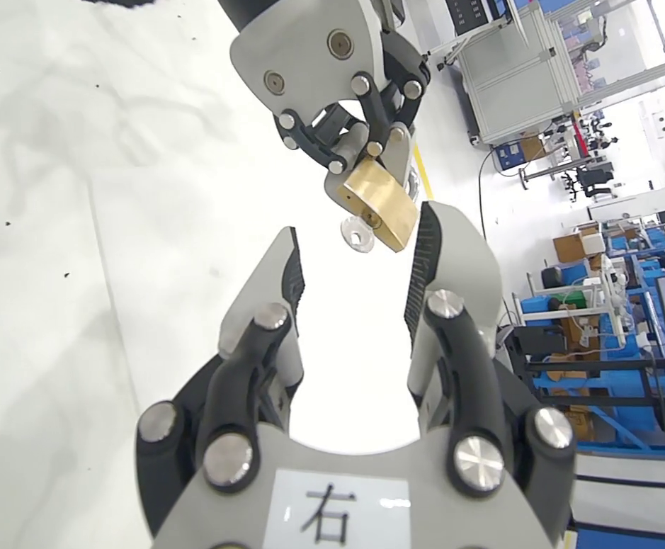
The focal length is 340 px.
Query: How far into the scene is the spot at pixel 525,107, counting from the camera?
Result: approx. 2.56 metres
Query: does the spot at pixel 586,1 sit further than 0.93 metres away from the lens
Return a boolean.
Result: true
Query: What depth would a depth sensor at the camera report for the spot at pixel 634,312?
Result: approx. 3.55 metres
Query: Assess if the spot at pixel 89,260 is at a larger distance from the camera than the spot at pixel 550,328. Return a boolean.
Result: false
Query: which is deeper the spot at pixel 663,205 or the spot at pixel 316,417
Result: the spot at pixel 663,205
